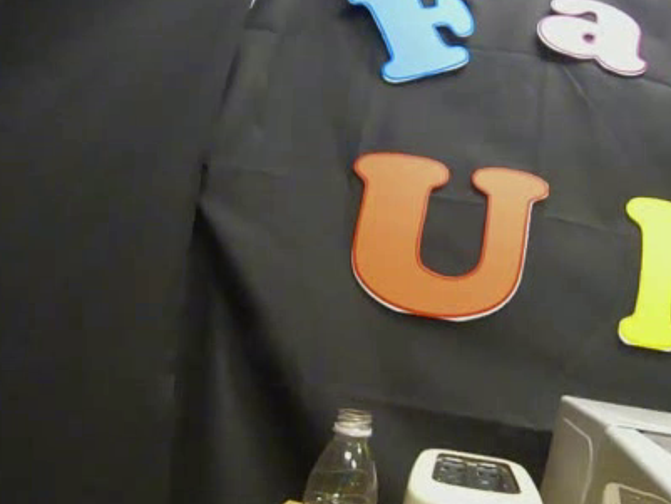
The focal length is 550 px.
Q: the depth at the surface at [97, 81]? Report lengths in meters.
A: 0.698 meters, roughly.
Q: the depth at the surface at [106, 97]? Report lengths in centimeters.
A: I'd say 71.1 centimeters.
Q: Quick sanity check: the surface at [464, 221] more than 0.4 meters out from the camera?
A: Yep.
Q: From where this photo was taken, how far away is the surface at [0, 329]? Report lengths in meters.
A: The surface at [0, 329] sits about 0.577 meters away.
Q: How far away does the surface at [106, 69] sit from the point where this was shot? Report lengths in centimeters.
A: The depth is 70.7 centimeters.
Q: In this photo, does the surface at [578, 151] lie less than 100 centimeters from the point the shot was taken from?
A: Yep.
